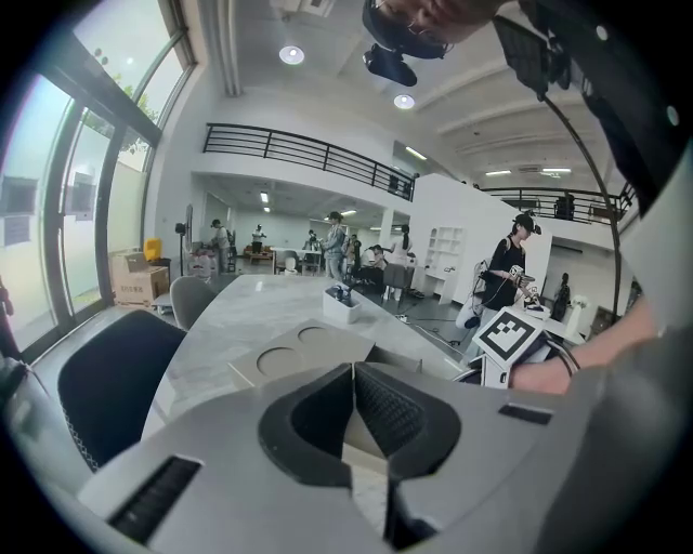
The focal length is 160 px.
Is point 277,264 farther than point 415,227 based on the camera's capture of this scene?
No

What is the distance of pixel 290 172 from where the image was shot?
3.414 meters

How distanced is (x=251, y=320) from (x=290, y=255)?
288.6cm

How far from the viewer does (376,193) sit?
14.416 ft

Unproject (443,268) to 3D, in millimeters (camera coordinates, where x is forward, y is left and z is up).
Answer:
(3789, -2480, 274)

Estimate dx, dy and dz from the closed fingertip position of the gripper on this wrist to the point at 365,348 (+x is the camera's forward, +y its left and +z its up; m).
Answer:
(0.224, -0.032, -0.099)

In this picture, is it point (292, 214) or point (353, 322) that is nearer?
point (353, 322)

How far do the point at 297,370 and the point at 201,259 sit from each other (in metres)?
4.231

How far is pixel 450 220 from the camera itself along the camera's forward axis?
3.580 meters

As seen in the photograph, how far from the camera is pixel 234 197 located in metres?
5.235

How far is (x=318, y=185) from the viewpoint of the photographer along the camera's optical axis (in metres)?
3.768

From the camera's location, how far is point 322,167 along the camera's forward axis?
3.734m

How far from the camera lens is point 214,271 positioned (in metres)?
3.397

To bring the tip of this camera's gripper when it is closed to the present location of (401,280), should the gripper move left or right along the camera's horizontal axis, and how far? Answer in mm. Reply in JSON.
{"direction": "right", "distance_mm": 912}

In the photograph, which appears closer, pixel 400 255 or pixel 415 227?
pixel 400 255

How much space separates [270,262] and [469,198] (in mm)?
7577

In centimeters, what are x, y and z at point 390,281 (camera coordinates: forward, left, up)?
(277.7, -76.0, -4.3)

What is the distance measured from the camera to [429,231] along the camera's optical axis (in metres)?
4.151

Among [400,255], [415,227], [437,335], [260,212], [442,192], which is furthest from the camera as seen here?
[260,212]

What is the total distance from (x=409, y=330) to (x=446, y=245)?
13.277 ft

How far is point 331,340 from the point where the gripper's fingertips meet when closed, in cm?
26.2

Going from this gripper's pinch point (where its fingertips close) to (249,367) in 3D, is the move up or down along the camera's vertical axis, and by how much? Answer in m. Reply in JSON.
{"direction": "down", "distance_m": 0.097}

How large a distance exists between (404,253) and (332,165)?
3108 millimetres

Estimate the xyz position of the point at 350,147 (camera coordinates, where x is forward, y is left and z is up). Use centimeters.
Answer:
(384.8, -8.9, 378.0)

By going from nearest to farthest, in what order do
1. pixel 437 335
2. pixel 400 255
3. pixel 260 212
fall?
pixel 437 335, pixel 400 255, pixel 260 212

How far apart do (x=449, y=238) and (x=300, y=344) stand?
4384 millimetres

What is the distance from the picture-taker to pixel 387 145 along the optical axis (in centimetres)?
422.1
